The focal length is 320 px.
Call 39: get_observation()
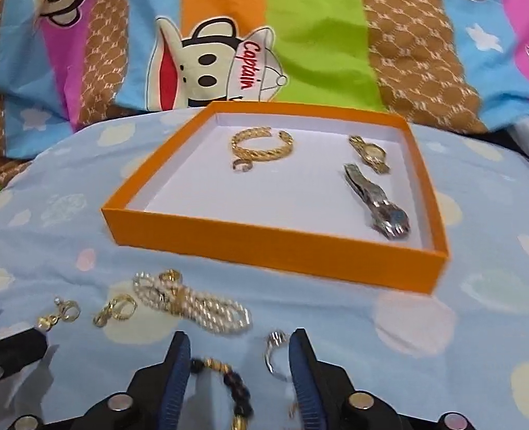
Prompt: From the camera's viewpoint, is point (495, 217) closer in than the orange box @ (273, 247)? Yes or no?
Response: no

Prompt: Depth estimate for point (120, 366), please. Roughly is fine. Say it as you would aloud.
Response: one hundred thirty-nine millimetres

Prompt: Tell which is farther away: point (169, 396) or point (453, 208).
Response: point (453, 208)

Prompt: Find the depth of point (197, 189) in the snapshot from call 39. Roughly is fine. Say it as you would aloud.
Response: two hundred fifty-eight millimetres

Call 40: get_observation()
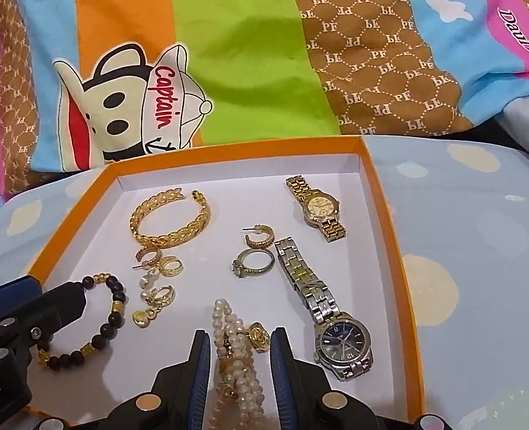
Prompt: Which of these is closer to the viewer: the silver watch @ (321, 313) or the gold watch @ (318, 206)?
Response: the silver watch

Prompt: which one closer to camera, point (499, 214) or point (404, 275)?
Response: point (404, 275)

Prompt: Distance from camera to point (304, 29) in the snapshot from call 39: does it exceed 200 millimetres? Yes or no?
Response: yes

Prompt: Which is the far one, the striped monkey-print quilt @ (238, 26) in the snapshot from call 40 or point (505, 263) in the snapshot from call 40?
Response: the striped monkey-print quilt @ (238, 26) in the snapshot from call 40

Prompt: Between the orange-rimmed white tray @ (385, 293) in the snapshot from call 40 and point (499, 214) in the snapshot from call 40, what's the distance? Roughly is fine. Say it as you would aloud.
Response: one hundred nineteen millimetres

